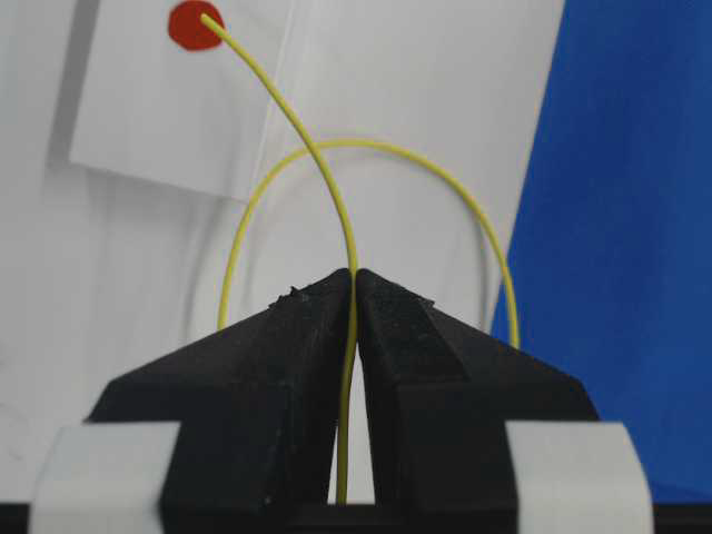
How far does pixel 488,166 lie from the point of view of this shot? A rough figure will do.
24 cm

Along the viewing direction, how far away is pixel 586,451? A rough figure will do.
7 cm

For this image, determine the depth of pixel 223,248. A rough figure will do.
23 cm

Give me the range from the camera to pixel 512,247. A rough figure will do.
25 cm

